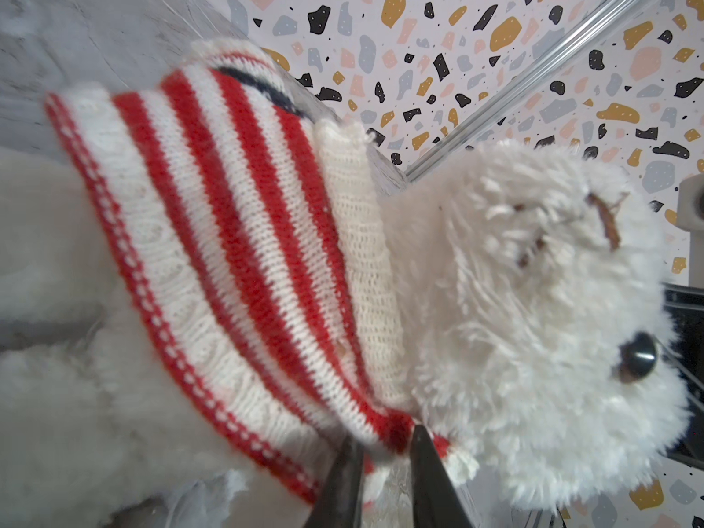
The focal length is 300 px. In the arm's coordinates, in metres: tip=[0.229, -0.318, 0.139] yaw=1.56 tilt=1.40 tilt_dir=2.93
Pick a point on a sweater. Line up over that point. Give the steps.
Sweater: at (244, 252)
Where the gripper would land: (384, 449)
Offset right in the image ≈ -0.064 m
Offset up in the image ≈ 0.026 m
Image right, in the arm's axes = (cos(yaw), sin(yaw)) = (cos(1.56), sin(1.56)) = (0.011, 1.000)
Image up, in the arm's axes = (-sin(yaw), cos(yaw)) = (-1.000, 0.011)
Move = offset right × image right + offset up × image up = -0.064 × (0.011, 1.000) + 0.026 × (-1.000, 0.011) = (-0.027, -0.064) m
New position = tip + move = (0.229, -0.318) + (-0.027, -0.064) = (0.202, -0.382) m
Length of the move = √((-0.027)² + (-0.064)²) = 0.069 m
Lined up before moving (within 0.02 m)? 0.069 ≥ 0.02, so no
